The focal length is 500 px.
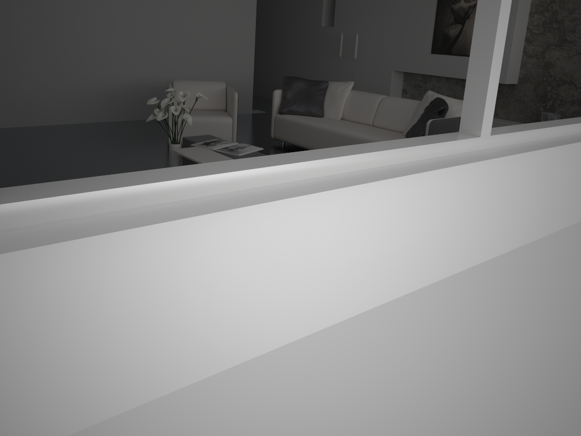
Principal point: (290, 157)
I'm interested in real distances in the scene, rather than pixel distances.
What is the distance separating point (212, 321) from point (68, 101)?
5.44 meters

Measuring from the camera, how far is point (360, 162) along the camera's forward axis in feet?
5.74

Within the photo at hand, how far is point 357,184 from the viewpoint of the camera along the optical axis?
1589mm

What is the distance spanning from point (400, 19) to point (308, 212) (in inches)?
238

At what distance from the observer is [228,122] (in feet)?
18.3

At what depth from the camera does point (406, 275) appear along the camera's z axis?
2652 mm

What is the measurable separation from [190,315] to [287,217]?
1.72 ft

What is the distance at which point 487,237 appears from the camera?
3.11m

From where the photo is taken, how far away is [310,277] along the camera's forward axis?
86.3 inches

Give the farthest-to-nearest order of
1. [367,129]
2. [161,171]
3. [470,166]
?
[367,129] > [470,166] > [161,171]

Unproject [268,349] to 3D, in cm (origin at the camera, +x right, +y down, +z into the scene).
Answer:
(-9, 82, 213)

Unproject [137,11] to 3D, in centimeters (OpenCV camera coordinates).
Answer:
(-208, -199, 679)

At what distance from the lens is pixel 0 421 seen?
1.49 meters

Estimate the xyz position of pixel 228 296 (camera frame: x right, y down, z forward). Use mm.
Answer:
(-238, 533, 1930)

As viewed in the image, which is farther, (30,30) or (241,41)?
(241,41)

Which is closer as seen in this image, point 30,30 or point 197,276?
point 197,276

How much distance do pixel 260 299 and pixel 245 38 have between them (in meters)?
6.41

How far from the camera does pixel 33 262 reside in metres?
1.45

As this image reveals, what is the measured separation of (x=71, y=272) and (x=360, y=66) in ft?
23.5

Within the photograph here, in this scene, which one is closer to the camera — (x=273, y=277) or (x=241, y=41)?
(x=273, y=277)

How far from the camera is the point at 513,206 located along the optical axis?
3.23 m

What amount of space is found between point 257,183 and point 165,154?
13.2ft

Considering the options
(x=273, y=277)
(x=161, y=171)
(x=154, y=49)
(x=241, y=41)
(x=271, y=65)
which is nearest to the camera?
(x=161, y=171)
